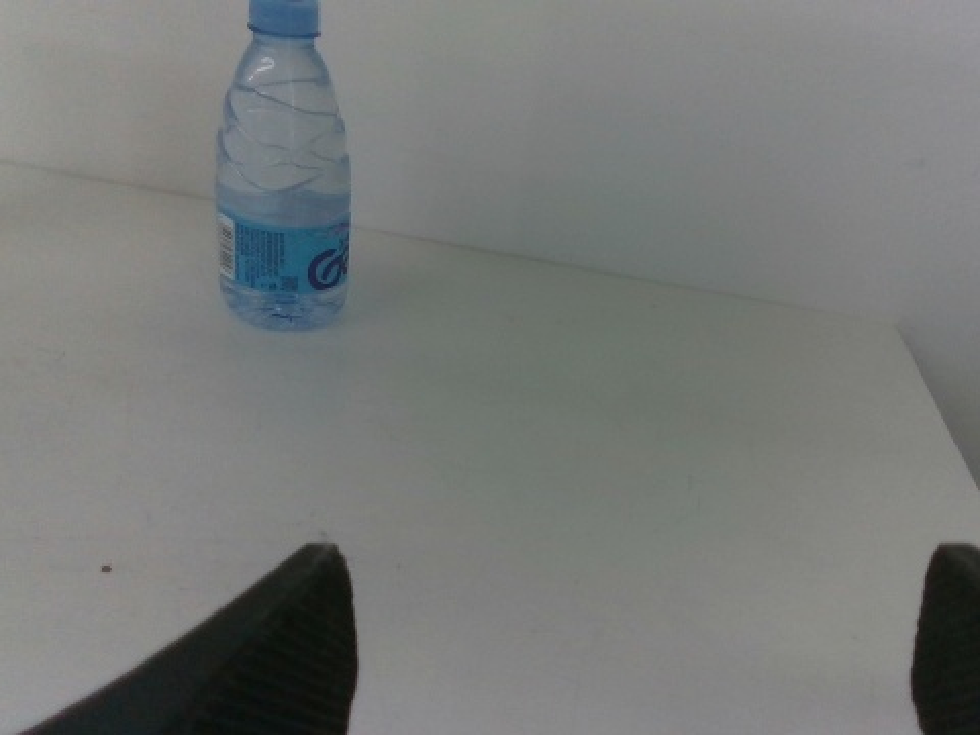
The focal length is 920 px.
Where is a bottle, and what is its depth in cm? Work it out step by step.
Location: (282, 141)
Edges: (219, 164), (348, 164)
Size in the image = 348 - 219 = 129 px
Actual size ≈ 6.2 cm
Distance = focal length * actual size / size in the image = 920 * 6.2 / 129 = 44.2 cm
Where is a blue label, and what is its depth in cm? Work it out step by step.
Location: (276, 258)
Edges: (281, 290), (284, 227)
Size in the image = sqrt((284 - 281)^2 + (290 - 227)^2) = 63 px
Actual size ≈ 3.5 cm
Distance = focal length * actual size / size in the image = 920 * 3.5 / 63 = 51.1 cm
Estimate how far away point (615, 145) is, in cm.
61.3
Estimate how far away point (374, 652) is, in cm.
32.2
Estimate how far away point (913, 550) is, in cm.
43.6
